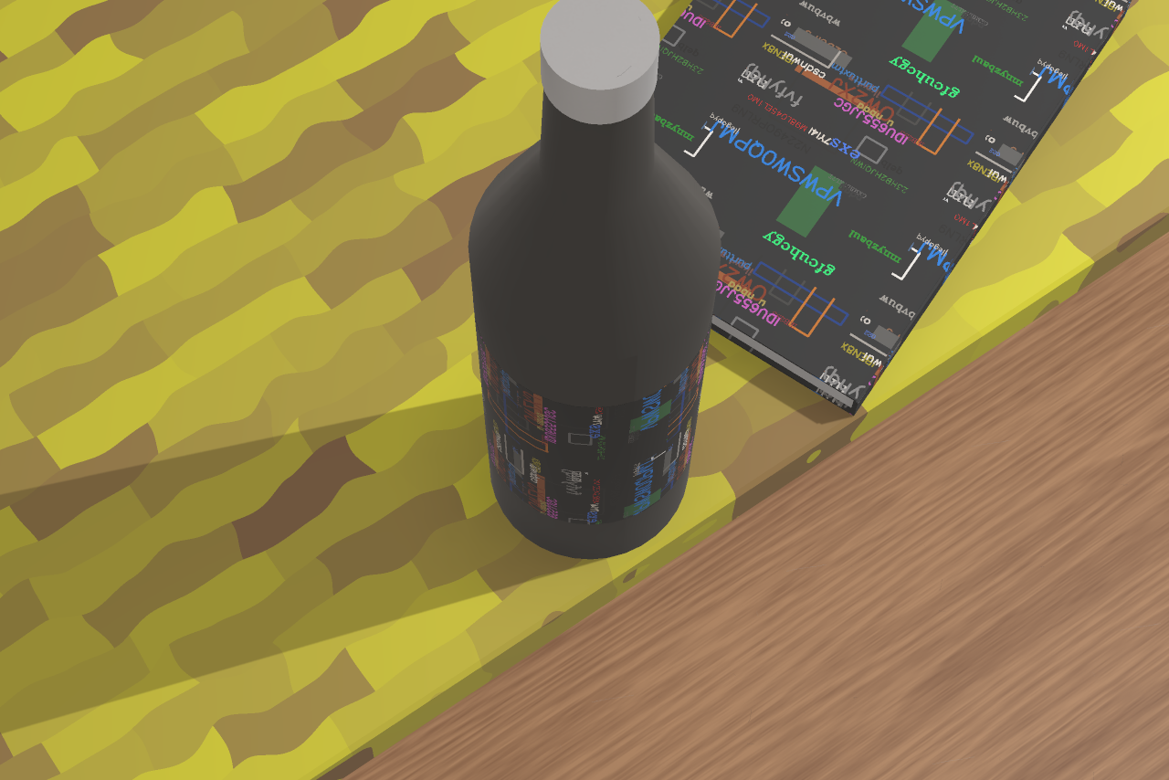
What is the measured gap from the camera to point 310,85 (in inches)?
34.19

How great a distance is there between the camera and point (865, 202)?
83.3cm

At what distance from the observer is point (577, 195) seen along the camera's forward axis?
0.57 metres

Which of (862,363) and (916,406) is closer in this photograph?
(862,363)

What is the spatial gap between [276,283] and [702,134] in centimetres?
18.0

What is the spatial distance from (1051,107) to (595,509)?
0.874 feet

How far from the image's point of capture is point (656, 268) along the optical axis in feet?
1.97

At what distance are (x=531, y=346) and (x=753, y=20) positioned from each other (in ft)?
0.96

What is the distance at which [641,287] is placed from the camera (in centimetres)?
60.3

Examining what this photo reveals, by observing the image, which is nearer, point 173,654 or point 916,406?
point 173,654

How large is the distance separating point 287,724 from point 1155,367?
3.897 feet

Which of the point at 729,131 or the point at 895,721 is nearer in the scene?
the point at 729,131

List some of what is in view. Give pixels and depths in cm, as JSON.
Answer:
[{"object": "bottle", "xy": [593, 297], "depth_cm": 60.1}]

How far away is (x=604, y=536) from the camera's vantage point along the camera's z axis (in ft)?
2.52

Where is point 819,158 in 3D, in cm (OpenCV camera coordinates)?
(9.4, -9.2, 84.1)

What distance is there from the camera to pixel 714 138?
84.4cm

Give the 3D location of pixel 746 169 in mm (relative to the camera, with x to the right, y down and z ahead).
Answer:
(64, -88, 839)

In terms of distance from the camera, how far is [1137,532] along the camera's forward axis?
1.73 metres
